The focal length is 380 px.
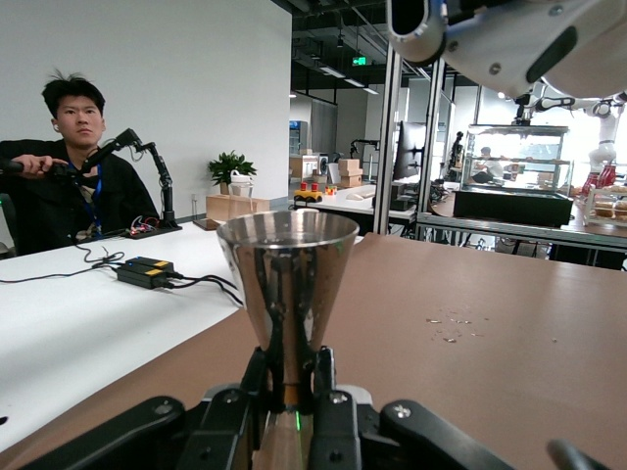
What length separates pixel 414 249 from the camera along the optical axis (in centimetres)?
118.5

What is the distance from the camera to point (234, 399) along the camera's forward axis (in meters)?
0.12

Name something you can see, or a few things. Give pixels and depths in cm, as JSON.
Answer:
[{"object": "metal cup", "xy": [287, 284], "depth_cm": 11.5}]

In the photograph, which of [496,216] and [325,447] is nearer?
[325,447]

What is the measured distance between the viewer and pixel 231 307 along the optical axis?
721mm

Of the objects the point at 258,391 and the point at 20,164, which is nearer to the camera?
the point at 258,391

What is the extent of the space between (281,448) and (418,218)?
1.78 metres

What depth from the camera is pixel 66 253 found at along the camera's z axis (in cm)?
101.4

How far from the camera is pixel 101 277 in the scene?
0.84 meters

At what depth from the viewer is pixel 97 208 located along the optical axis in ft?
4.18

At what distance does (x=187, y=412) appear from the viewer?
11.9 cm

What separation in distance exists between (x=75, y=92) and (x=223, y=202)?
593 millimetres

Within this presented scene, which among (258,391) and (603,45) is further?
(603,45)

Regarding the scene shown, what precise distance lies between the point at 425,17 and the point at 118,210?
4.404ft

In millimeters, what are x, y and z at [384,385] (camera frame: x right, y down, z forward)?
(89, 190, 493)

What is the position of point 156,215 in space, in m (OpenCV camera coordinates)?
(-0.583, -0.084, 1.377)

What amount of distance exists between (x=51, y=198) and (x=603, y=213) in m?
2.23

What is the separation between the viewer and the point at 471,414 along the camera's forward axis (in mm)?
443
